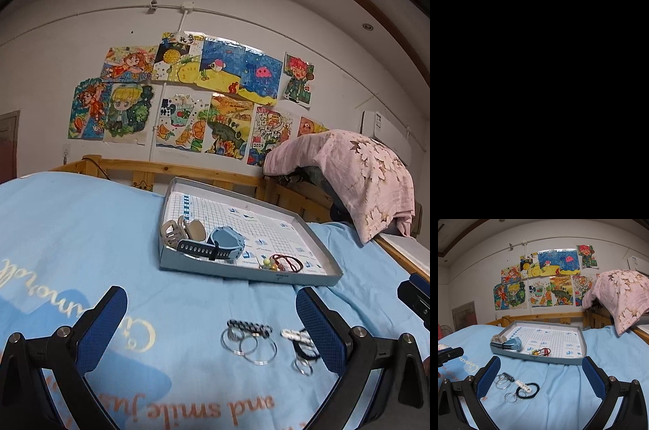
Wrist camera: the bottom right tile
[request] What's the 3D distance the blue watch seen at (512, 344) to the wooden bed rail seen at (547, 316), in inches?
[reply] Looks like 34.3 in.
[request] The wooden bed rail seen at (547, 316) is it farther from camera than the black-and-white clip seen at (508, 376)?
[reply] Yes.
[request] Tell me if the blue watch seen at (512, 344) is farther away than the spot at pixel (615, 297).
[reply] No.
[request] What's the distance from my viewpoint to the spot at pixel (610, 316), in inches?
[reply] Maybe 20.1 in.
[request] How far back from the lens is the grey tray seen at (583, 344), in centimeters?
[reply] I'd estimate 35.2 cm.
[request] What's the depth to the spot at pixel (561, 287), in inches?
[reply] Approximately 44.0 in.
